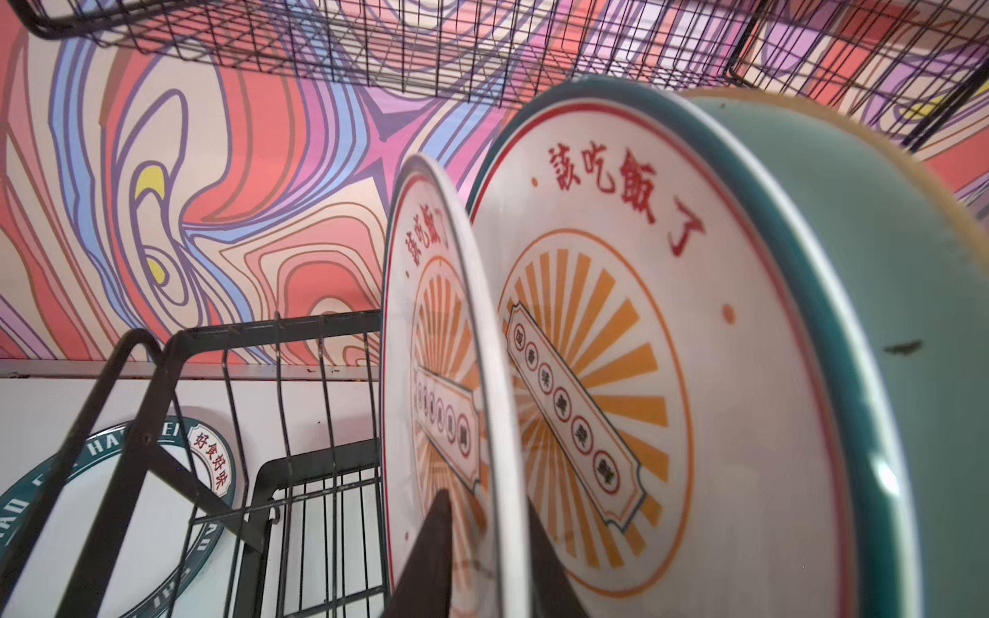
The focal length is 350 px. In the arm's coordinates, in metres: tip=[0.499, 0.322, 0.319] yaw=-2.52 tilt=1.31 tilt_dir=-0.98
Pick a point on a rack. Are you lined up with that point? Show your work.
Rack: pixel (506, 54)
Going straight down, the gripper lands at: (470, 506)
Offset right in the image ≈ 0.027 m
Offset up in the image ≈ 0.314 m
Image right, in the arm's axes = (cos(yaw), sin(yaw)) = (cos(-2.52), sin(-2.52)) = (-0.813, -0.582)
Image up, in the arm's axes = (-sin(yaw), cos(yaw)) = (0.582, -0.813)
Move = offset right × image right + offset up × image up = 0.027 × (-0.813, -0.582) + 0.314 × (0.582, -0.813) = (0.161, -0.271) m
Target = tip + move = (0.499, 0.322) + (0.161, -0.271) = (0.660, 0.051) m
Distance to move = √(0.161² + (-0.271)²) = 0.315 m
Lined up (within 0.02 m)? 0.315 ≥ 0.02, so no
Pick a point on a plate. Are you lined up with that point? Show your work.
Plate: pixel (595, 183)
Going straight down, the gripper lands at: (470, 506)
Offset right in the image ≈ 0.032 m
Offset up in the image ≈ 0.063 m
Image right, in the arm's axes = (cos(yaw), sin(yaw)) = (cos(-2.52), sin(-2.52)) = (-0.813, -0.582)
Image up, in the arm's axes = (-sin(yaw), cos(yaw)) = (0.582, -0.813)
Move = offset right × image right + offset up × image up = 0.032 × (-0.813, -0.582) + 0.063 × (0.582, -0.813) = (0.011, -0.070) m
Target = tip + move = (0.499, 0.322) + (0.011, -0.070) = (0.510, 0.252) m
Distance to move = √(0.011² + (-0.070)²) = 0.071 m
Lined up (within 0.02 m)? 0.071 ≥ 0.02, so no
